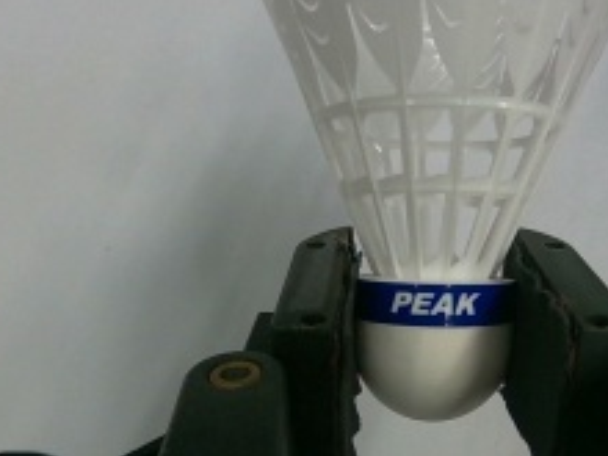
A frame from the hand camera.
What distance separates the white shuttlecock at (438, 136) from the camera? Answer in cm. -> 7 centimeters, roughly.
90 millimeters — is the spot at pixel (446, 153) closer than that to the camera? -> Yes
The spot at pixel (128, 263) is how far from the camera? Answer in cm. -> 19 centimeters or so.
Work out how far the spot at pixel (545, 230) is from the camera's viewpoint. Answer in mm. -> Roughly 186 millimeters from the viewpoint.
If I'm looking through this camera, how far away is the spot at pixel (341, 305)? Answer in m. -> The depth is 0.08 meters.
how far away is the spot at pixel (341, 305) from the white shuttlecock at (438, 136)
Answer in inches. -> The distance is about 1 inch.
